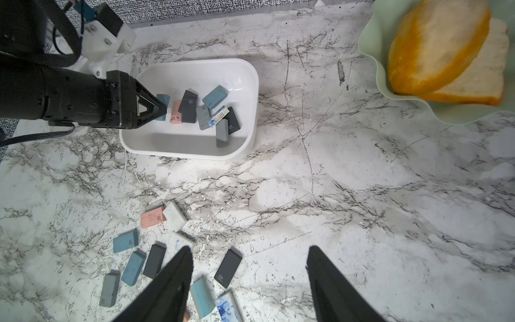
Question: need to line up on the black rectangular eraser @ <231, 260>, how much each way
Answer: Left 3.2 centimeters, then down 17.5 centimeters.

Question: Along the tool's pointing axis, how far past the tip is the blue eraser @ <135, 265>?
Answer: 13.6 centimeters.

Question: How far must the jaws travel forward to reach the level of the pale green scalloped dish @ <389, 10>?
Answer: 28.4 centimeters.

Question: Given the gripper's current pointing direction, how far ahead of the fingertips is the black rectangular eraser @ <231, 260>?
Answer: 12.2 centimeters.

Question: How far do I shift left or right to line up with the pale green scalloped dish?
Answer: Right 21.3 centimeters.

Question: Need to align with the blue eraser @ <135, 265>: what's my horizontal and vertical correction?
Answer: Left 20.2 centimeters, then down 20.9 centimeters.

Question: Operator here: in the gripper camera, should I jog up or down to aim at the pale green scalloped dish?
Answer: Up.

